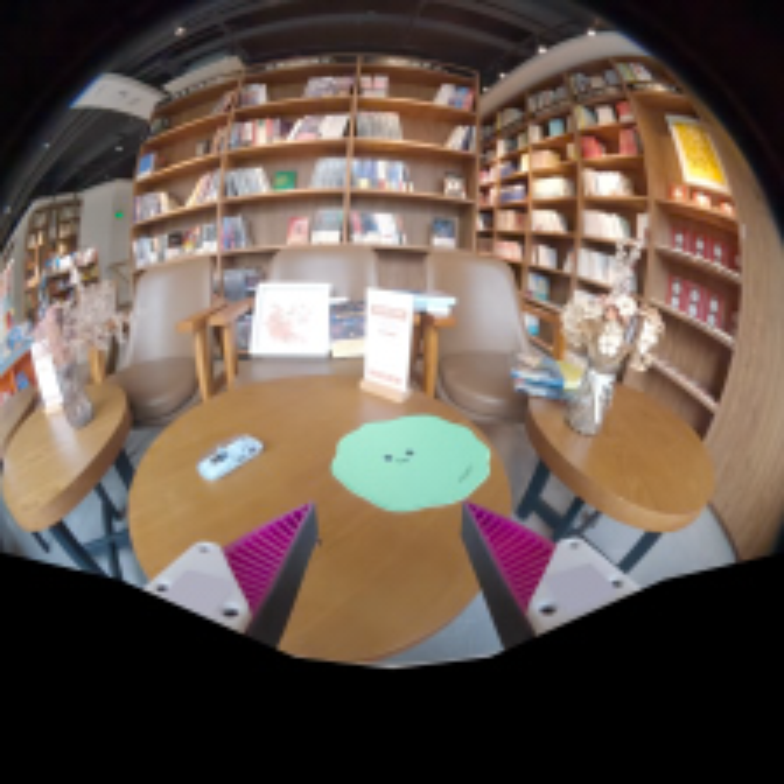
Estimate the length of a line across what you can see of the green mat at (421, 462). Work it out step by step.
True size ≈ 24.2 cm
Opposite edges: (334, 462), (488, 462)
Size in the image = 488 - 334 = 154 px
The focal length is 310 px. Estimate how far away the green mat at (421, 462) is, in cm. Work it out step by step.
Distance from the camera = focal length * true size / size in the image = 310 * 24.2 / 154 = 48.7 cm
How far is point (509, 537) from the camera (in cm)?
11.2
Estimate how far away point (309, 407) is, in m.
0.584
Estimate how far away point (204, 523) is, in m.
0.309
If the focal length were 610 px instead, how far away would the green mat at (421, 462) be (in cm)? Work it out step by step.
Distance from the camera = focal length * true size / size in the image = 610 * 24.2 / 154 = 95.9 cm
